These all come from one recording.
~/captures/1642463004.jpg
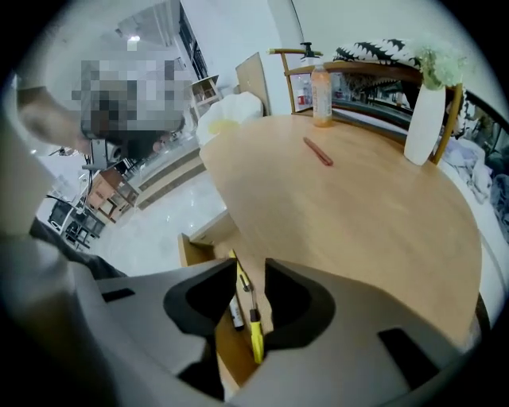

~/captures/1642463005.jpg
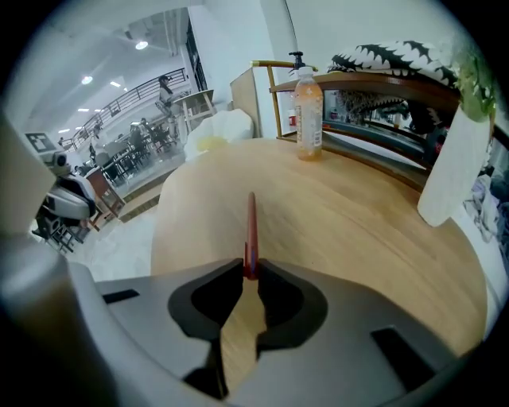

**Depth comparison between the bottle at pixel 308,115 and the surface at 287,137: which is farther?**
The surface at 287,137

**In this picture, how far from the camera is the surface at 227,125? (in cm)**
128.6 cm

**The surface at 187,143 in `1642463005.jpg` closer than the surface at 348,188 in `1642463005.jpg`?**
Nope

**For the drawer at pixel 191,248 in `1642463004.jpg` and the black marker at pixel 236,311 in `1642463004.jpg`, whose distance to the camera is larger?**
The drawer

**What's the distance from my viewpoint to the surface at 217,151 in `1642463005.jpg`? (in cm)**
53.8 cm

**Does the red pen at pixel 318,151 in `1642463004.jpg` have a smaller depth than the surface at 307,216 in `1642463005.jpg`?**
Nope

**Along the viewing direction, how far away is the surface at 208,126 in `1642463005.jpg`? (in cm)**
135.3 cm

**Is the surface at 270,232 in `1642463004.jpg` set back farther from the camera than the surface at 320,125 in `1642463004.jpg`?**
Nope

